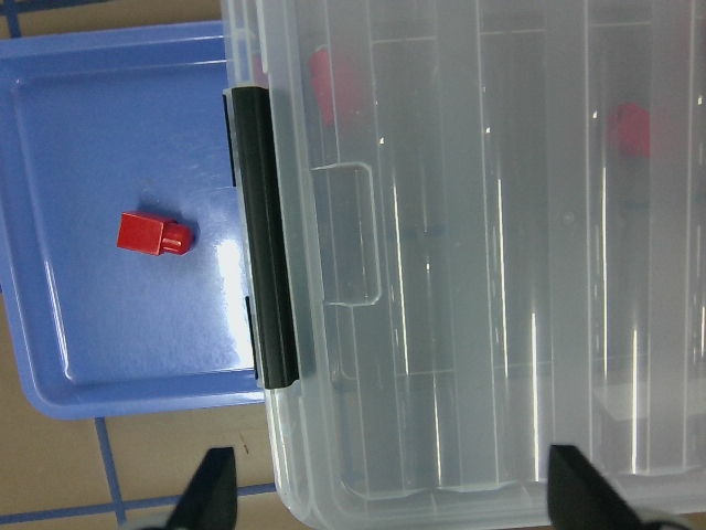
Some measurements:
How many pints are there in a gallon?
Eight pints
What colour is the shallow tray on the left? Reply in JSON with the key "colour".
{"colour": "blue"}
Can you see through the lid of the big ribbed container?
Yes, the lid is clear enough to see blurry shapes through it.
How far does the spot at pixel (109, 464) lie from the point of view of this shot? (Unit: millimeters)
503 mm
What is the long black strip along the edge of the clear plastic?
A latch on the container
